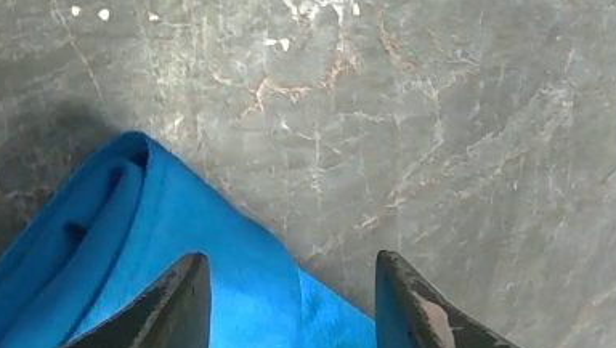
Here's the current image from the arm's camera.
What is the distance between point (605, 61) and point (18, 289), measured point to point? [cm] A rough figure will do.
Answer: about 33cm
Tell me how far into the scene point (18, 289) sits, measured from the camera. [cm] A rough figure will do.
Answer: about 16cm
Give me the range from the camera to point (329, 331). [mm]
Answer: about 242mm
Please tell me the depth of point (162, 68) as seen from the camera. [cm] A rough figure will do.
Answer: about 18cm
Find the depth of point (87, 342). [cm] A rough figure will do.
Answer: about 9cm
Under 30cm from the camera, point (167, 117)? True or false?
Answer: true
